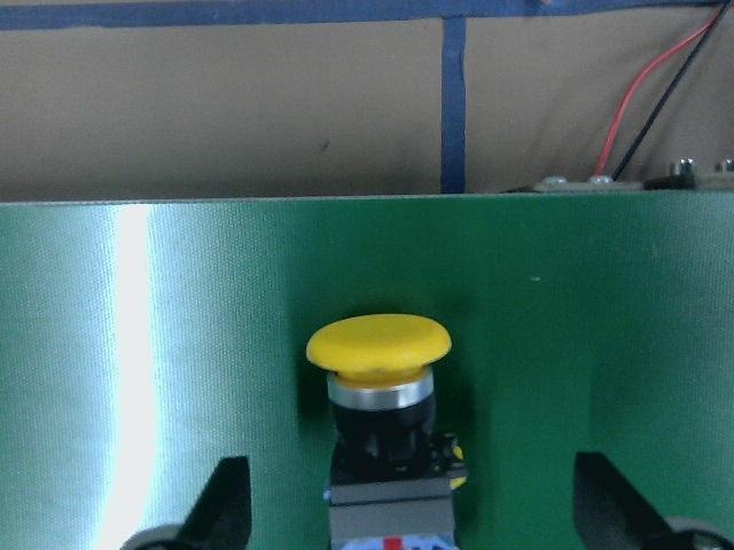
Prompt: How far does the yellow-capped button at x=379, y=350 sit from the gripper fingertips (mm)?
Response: Something like 41 millimeters.

